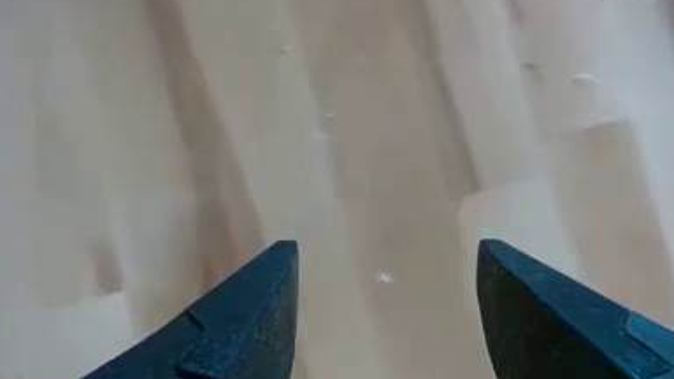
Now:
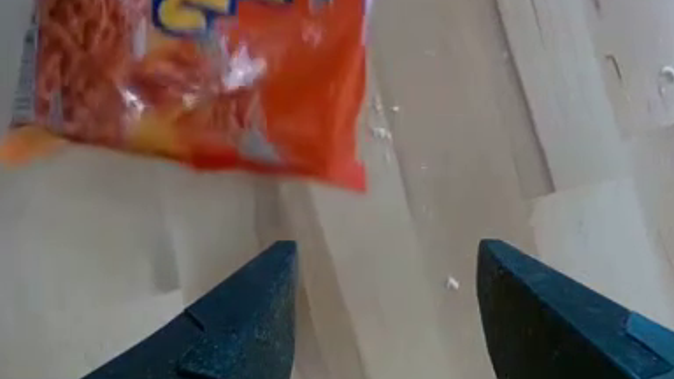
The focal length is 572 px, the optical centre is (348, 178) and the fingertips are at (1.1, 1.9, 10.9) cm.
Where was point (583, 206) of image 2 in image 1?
[506, 205]
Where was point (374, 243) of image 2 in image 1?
[311, 240]
